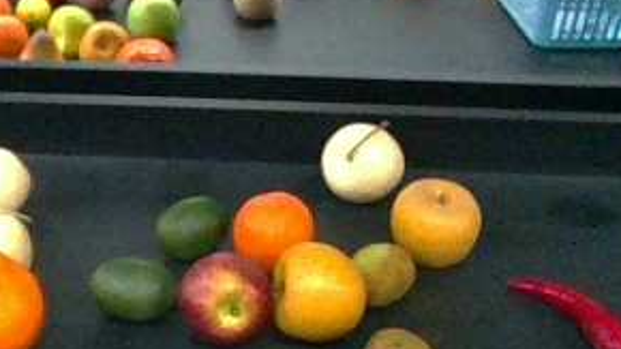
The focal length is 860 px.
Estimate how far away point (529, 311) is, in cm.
79.0
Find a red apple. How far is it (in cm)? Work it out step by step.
Location: (225, 302)
Edge pixels: (225, 251), (225, 345)
Size in the image = 345 - 251 = 94 px
Actual size ~ 8.1 cm
Depth = focal length * actual size / size in the image = 860 * 8.1 / 94 = 74.1 cm
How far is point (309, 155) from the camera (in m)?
1.046
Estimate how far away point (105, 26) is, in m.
1.281
